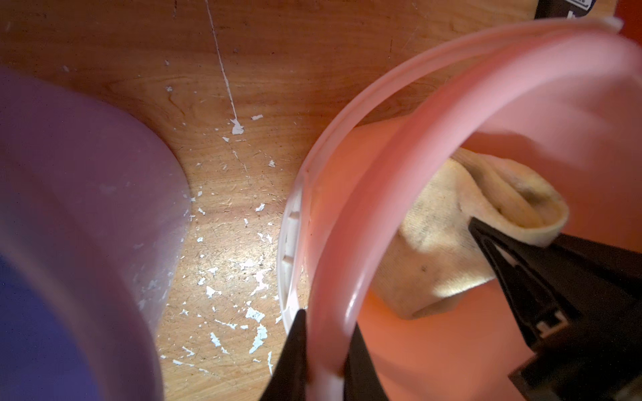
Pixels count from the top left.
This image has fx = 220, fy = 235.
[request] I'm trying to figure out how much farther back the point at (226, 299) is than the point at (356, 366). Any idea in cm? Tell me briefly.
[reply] About 18.5 cm further away.
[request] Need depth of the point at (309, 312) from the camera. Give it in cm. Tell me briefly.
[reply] Estimated at 7.2 cm.
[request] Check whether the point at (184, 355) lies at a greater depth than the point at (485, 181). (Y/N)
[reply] Y
